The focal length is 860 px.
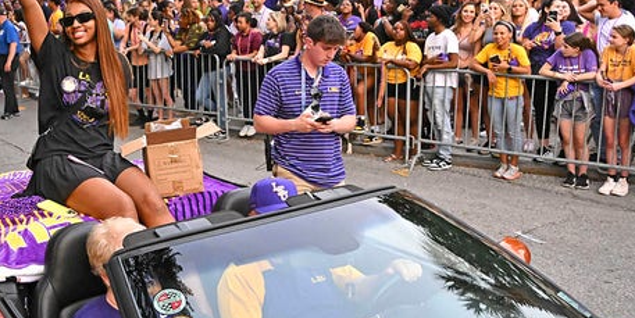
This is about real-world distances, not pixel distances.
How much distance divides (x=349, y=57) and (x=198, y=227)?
8.04 metres

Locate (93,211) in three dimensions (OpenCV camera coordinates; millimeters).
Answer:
(-1142, 269, 4339)

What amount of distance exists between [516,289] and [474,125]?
23.6ft

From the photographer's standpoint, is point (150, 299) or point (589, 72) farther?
point (589, 72)

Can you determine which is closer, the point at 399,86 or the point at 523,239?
the point at 523,239

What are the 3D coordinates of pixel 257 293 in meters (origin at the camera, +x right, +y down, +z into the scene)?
(-0.18, 0.41, 2.58)

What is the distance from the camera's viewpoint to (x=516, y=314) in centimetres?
271

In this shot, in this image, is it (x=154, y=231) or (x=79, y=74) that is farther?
(x=79, y=74)

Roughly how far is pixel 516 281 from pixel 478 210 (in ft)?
16.7

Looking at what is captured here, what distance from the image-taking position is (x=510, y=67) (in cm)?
917

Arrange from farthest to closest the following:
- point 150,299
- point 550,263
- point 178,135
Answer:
point 550,263, point 178,135, point 150,299

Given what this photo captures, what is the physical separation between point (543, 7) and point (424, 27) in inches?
56.4

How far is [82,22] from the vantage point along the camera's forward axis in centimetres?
455

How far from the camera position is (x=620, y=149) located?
8.62 meters

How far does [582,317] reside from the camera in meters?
2.85

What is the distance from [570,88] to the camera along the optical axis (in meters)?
8.76

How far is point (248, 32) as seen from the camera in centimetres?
1179

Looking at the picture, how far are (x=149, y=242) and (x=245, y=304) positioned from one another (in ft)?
1.20

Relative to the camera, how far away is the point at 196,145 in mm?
4943

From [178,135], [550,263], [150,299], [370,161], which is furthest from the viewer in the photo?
[370,161]

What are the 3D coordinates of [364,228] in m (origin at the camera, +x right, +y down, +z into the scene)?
(0.16, 0.24, 2.91)

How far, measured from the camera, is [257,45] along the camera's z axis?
1178cm

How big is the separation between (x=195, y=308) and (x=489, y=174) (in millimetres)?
7288
